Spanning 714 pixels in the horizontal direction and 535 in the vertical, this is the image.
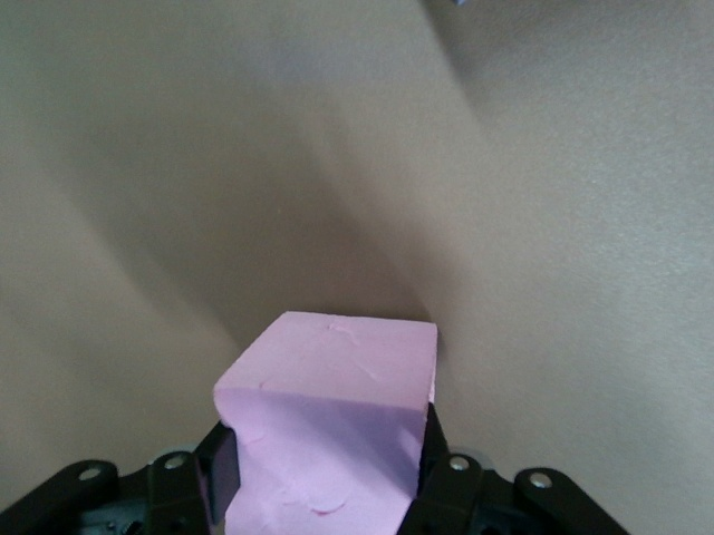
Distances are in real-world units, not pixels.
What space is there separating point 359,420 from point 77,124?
171 mm

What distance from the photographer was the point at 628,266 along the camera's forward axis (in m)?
0.149

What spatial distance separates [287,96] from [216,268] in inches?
3.10

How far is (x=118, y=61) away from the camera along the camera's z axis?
168mm

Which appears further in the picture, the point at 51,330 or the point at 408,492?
the point at 51,330

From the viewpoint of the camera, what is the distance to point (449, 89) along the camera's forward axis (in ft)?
0.472

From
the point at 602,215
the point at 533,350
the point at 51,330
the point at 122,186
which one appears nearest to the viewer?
the point at 602,215

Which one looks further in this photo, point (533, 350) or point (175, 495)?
point (533, 350)

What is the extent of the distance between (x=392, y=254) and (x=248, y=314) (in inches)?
2.84

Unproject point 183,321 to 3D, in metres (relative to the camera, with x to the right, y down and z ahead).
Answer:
(-0.084, 0.023, 0.203)

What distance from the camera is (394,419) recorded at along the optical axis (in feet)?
0.381

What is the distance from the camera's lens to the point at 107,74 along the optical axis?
17.1 centimetres

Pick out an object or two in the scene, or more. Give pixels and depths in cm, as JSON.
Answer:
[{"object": "pink cube", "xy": [324, 430], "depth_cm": 12.2}]

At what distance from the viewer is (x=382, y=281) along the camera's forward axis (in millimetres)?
172

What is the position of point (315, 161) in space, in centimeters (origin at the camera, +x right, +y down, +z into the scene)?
(-1.7, -4.2, 16.3)

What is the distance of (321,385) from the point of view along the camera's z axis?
0.407 ft

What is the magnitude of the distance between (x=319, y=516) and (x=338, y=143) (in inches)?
4.96

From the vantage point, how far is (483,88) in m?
0.141
